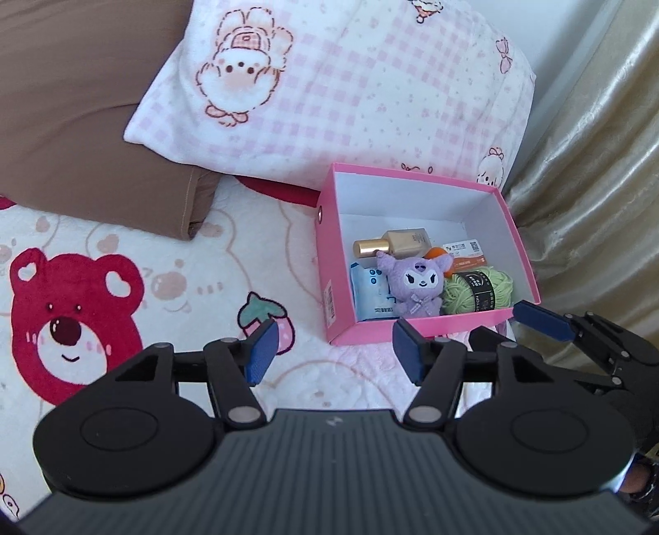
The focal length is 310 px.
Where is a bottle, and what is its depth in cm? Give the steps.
Location: (410, 242)
Opposite edges: (391, 230), (393, 255)
Apparent size = √((393 − 391)² + (255 − 230)²) = 25 px
Physical size ≈ 3.5 cm
Distance = focal length × physical size / apparent size = 310 × 3.5 / 25 = 43.4 cm
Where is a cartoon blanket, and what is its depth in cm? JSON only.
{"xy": [87, 292], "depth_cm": 30.1}
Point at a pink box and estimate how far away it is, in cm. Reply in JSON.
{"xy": [362, 203], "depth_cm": 45.1}
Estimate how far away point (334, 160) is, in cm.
40.9
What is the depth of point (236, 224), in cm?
41.0
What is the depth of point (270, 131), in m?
0.341
